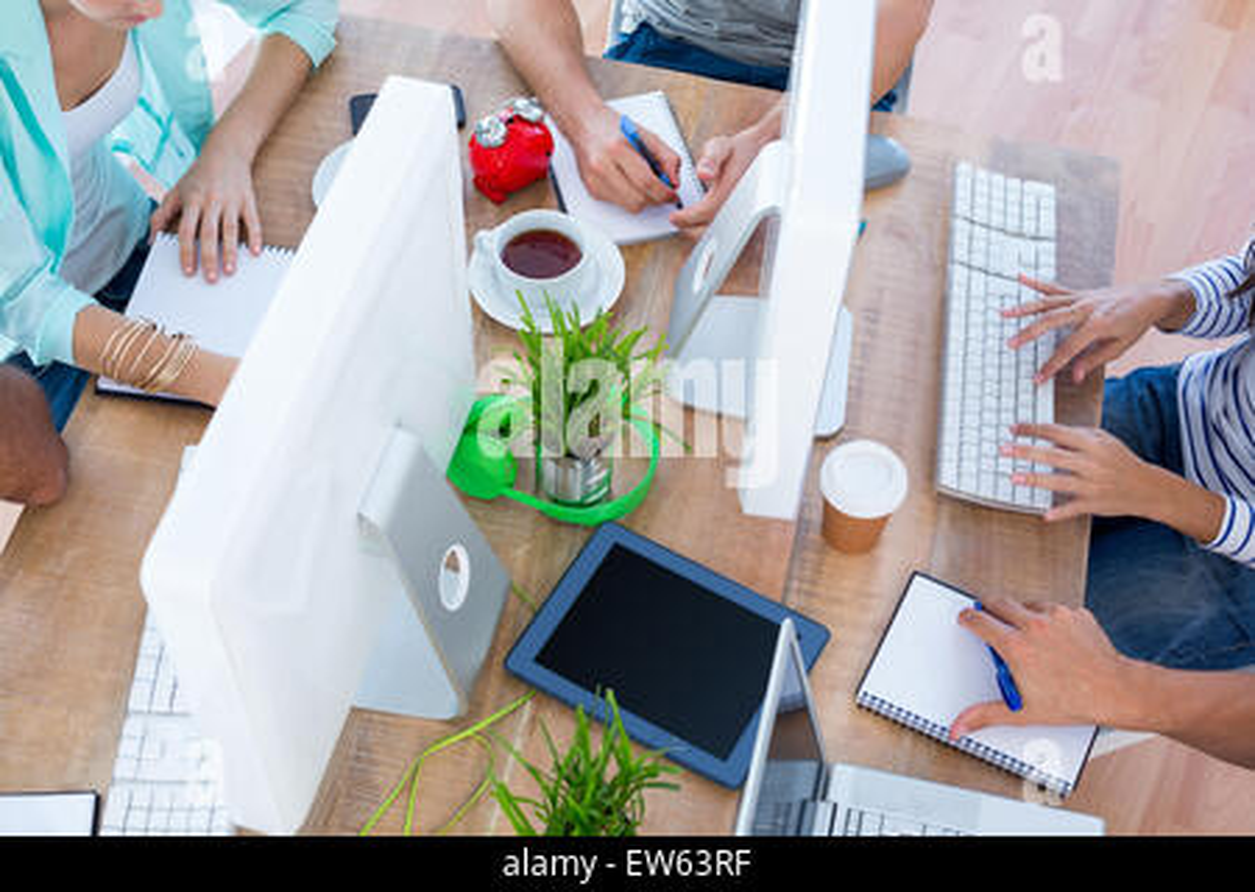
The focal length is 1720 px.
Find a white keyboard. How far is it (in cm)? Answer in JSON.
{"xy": [983, 335], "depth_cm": 158.5}
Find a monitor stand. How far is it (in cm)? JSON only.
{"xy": [740, 319], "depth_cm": 150.6}
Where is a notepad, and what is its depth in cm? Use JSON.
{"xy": [955, 684], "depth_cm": 140.4}
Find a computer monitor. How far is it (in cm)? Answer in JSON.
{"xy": [338, 486], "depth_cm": 112.4}
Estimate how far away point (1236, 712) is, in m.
1.45
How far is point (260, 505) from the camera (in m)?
1.02
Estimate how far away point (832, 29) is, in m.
1.26
